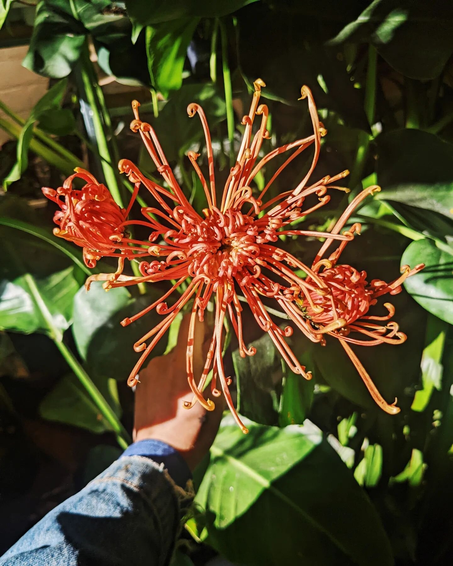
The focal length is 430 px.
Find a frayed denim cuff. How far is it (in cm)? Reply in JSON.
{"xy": [162, 458], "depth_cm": 47.2}
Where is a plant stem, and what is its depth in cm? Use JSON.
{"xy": [98, 125], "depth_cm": 44.0}
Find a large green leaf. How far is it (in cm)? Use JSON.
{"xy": [109, 329], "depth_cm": 45.0}
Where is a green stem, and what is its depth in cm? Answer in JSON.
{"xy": [75, 362], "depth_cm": 52.9}
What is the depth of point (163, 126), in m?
0.449
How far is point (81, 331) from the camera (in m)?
0.451
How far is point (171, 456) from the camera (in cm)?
47.7
